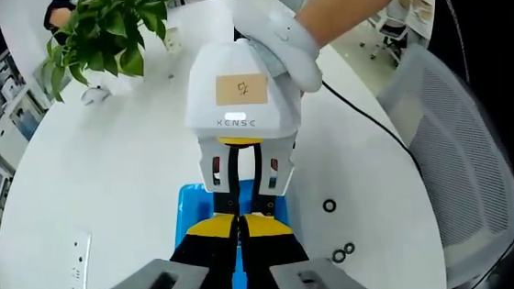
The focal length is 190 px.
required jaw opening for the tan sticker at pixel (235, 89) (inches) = 0.6
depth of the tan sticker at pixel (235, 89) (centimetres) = 9.6
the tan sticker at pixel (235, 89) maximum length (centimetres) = 2.5
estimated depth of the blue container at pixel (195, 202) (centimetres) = 23.6
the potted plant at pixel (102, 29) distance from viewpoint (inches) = 10.9
